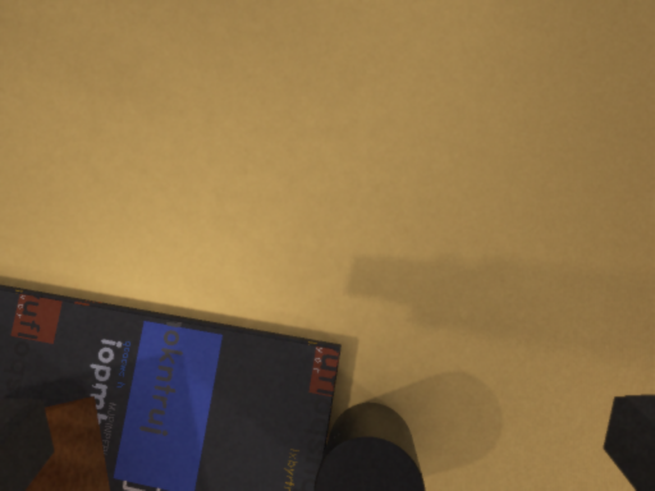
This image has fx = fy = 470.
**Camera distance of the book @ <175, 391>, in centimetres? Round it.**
16

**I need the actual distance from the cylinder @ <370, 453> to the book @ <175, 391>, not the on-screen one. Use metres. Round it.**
0.07

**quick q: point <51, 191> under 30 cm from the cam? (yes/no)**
Yes

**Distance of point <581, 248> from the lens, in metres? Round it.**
0.16

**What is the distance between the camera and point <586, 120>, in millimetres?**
161

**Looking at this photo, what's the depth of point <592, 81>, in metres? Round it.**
0.16

